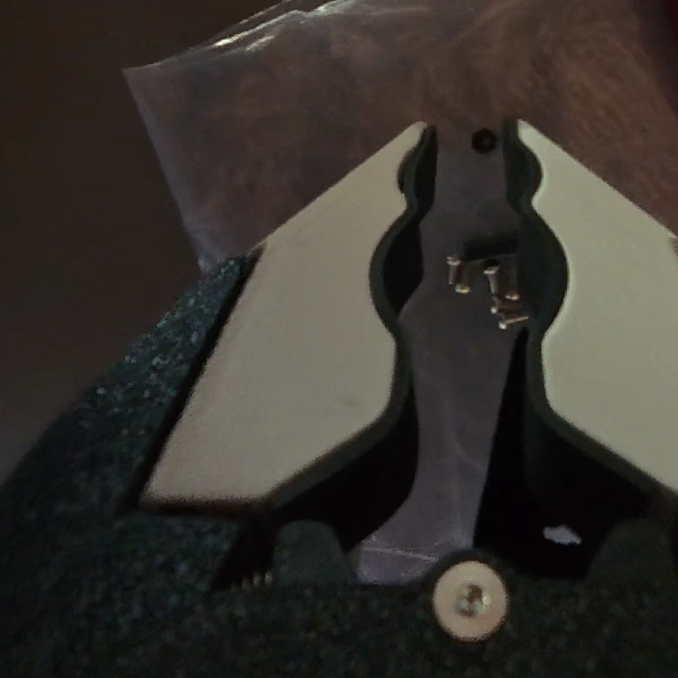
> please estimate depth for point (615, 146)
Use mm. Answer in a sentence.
Looking through the camera, point (615, 146) is about 141 millimeters away.
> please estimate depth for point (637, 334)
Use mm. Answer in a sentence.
Looking through the camera, point (637, 334) is about 76 millimeters away.
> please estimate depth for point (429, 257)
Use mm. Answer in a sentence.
Looking through the camera, point (429, 257) is about 162 millimeters away.
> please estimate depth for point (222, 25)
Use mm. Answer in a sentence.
Looking through the camera, point (222, 25) is about 164 millimeters away.
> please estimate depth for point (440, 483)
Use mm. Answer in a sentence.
Looking through the camera, point (440, 483) is about 175 millimeters away.
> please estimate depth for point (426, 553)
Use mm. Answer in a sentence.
Looking through the camera, point (426, 553) is about 180 millimeters away.
